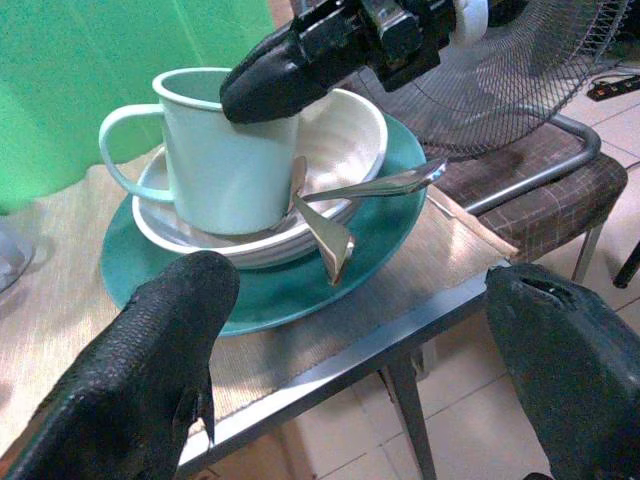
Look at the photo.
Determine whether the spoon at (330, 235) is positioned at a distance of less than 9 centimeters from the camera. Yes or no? no
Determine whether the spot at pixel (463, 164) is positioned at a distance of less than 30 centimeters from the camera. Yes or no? no
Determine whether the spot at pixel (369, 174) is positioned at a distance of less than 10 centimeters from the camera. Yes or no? no
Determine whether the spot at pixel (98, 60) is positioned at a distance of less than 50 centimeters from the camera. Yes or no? yes
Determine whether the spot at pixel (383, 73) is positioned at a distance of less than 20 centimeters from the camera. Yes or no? yes
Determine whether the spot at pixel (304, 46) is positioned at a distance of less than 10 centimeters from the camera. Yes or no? no
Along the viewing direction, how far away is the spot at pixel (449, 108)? about 59.5 centimeters
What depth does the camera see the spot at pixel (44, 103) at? about 35.2 centimeters
